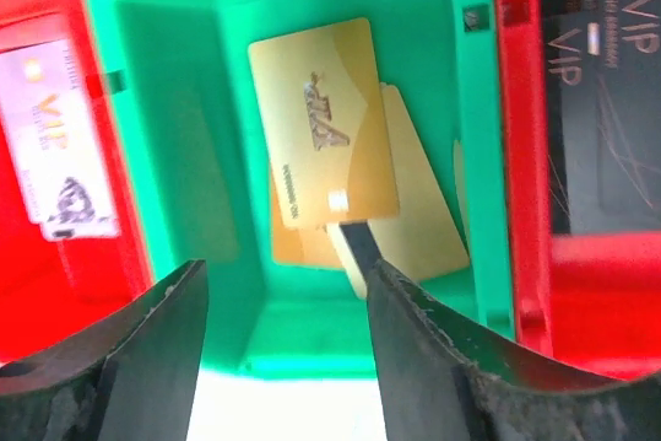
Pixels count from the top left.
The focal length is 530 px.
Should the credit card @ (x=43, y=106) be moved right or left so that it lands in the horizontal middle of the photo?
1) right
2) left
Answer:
1
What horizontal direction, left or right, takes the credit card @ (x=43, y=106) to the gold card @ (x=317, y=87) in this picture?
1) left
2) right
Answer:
2
